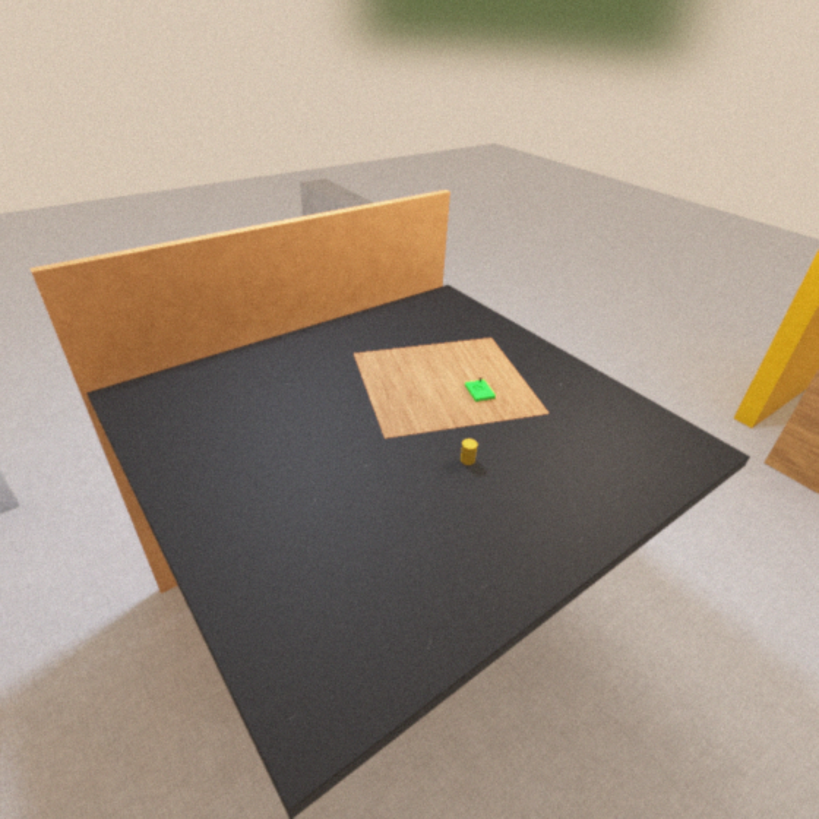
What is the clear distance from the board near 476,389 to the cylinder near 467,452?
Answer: 0.173m
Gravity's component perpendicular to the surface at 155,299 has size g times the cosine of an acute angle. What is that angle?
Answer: 90°
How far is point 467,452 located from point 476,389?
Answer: 0.241m
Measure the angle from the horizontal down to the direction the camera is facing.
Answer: 38°
